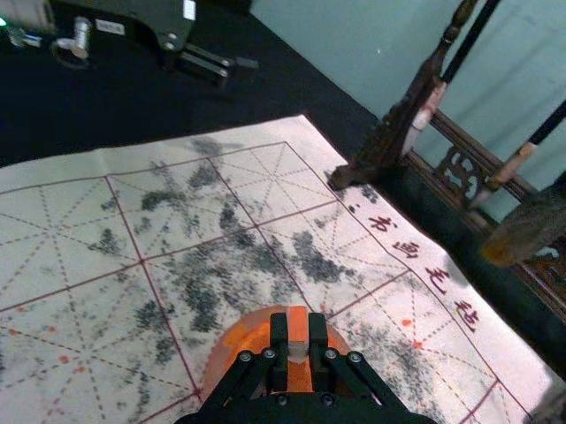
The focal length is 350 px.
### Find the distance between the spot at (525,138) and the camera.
35.5 centimeters

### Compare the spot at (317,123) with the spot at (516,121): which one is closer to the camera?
the spot at (516,121)

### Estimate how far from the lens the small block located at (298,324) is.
15.9 centimeters

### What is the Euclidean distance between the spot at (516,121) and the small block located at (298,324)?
34.3 centimeters

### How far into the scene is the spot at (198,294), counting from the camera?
25.3 centimeters

